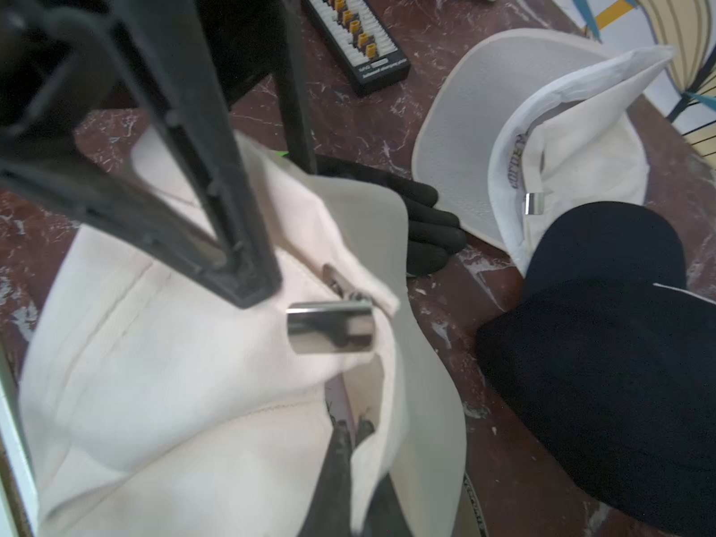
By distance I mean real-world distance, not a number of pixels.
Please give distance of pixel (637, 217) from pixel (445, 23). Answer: 30.5cm
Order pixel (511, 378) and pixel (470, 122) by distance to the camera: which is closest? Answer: pixel (511, 378)
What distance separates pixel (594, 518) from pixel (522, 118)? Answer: 32.8cm
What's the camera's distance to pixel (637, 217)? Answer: 28.5cm
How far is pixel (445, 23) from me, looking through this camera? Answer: 38.3cm
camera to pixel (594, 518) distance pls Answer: 25.1cm
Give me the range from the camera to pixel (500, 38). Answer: 28.7cm
